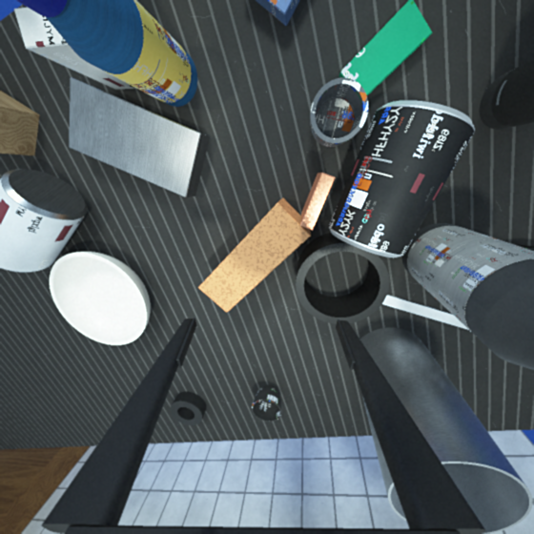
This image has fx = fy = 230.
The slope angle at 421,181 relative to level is 13 degrees.
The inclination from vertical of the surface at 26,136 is 0 degrees.
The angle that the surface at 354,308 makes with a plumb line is 0 degrees.
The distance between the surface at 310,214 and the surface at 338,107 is 11.7 cm.
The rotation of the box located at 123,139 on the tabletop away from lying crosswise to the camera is 22 degrees.
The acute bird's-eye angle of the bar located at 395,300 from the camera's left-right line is 14 degrees.
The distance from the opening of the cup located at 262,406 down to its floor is 2.6 cm.
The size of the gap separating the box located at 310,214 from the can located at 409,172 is 1.6 cm.
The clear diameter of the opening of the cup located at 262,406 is 4.3 cm.
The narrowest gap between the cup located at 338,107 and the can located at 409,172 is 0.6 cm.
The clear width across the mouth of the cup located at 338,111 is 3.9 cm.
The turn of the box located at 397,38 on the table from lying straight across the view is 42 degrees.
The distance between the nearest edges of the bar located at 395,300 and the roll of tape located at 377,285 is 0.9 cm.
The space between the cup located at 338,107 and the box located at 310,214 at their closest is 2.5 cm.
